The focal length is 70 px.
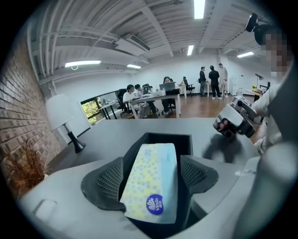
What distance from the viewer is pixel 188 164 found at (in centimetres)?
6.9

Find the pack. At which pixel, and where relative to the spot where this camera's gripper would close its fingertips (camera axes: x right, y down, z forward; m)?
[150, 177], offset (-0.009, 0.030, -0.024)

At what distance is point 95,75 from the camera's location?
262.1 centimetres

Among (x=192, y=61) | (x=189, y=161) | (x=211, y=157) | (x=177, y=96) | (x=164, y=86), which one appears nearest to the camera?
(x=189, y=161)

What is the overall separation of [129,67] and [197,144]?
5094mm

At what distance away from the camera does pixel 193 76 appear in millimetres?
3321

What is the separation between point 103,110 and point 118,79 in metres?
2.170

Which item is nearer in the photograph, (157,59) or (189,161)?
(189,161)

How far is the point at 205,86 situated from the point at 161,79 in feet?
8.653

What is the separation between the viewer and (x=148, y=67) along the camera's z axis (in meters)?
3.847

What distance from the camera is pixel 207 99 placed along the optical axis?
8.738ft

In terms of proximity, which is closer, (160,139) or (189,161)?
(189,161)

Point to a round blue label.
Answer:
(154, 204)

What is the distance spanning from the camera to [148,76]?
413.4 centimetres

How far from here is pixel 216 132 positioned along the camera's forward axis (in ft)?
0.775

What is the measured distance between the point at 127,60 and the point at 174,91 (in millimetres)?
3586

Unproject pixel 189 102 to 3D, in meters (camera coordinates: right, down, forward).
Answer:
(1.671, -0.798, 2.854)

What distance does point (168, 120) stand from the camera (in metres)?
0.440

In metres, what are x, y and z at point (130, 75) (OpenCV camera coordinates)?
(-1.489, -3.160, 4.457)
